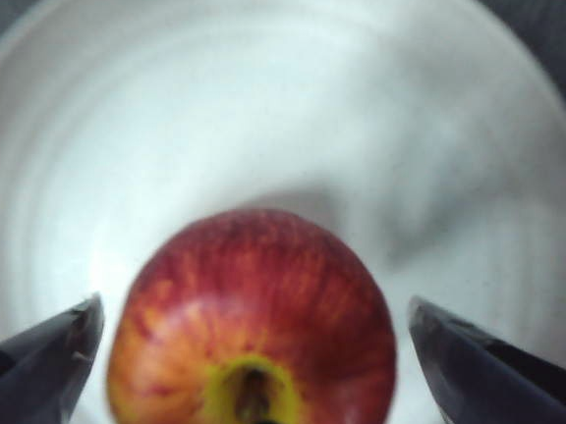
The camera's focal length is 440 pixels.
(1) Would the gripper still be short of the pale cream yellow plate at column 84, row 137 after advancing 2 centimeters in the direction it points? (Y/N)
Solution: Y.
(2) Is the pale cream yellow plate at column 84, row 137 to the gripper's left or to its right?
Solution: Left.
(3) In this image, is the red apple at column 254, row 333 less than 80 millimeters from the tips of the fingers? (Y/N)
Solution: Y.
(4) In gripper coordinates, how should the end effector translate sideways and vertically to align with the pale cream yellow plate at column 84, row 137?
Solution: 5.7 centimeters to the left, 4.6 centimeters up.
